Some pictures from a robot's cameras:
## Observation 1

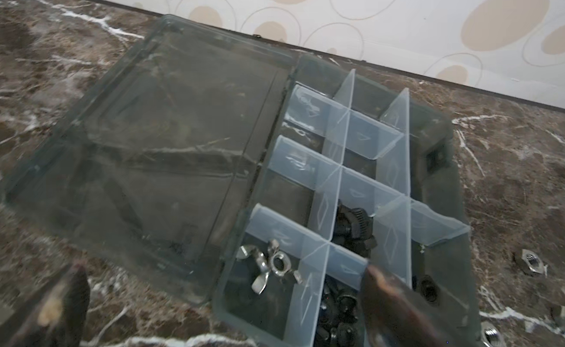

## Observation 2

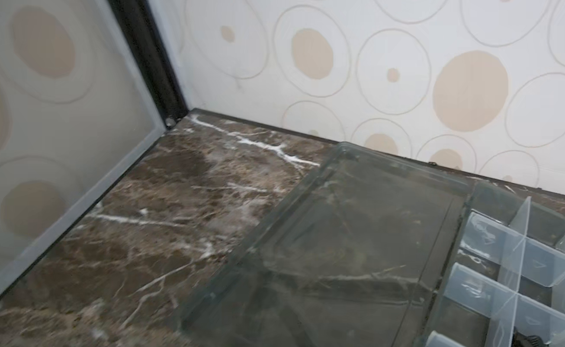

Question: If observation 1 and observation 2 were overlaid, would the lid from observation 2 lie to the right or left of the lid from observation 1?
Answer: right

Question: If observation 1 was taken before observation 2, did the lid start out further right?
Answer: no

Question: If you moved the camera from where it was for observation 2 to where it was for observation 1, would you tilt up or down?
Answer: down

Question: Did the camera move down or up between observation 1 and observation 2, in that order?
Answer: up

